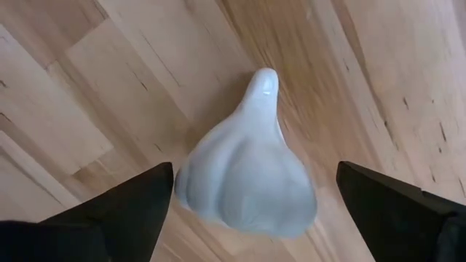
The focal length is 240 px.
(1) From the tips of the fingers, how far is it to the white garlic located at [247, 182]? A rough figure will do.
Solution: 1 centimeter.
